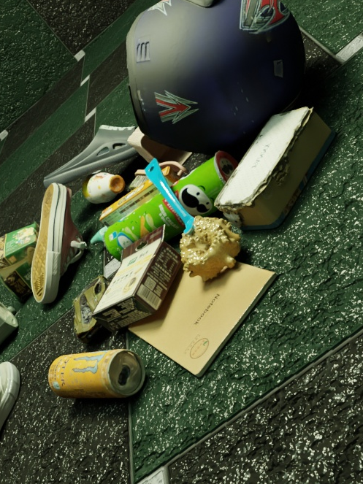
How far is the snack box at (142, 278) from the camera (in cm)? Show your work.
Edge pixels: (163, 226), (111, 331)
Actual span: about 16.3 cm
Apparent span = sqrt((163 - 111)^2 + (331 - 226)^2) = 117 px
Focal length: about 670 px
Distance from the camera = focal length * actual span / apparent span = 670 * 16.3 / 117 = 93.3 cm
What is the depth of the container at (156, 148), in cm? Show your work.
Edge pixels: (129, 137), (184, 162)
Actual span: about 11.2 cm
Apparent span = sqrt((184 - 129)^2 + (162 - 137)^2) = 60 px
Distance from the camera = focal length * actual span / apparent span = 670 * 11.2 / 60 = 125.1 cm
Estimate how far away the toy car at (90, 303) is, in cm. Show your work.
Edge pixels: (97, 277), (86, 343)
Actual span: about 10.2 cm
Apparent span = sqrt((97 - 86)^2 + (343 - 277)^2) = 67 px
Distance from the camera = focal length * actual span / apparent span = 670 * 10.2 / 67 = 102.0 cm
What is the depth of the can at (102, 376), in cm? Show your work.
Edge pixels: (48, 373), (145, 373)
Actual span: about 12.4 cm
Apparent span = 145 - 48 = 97 px
Distance from the camera = focal length * actual span / apparent span = 670 * 12.4 / 97 = 85.6 cm
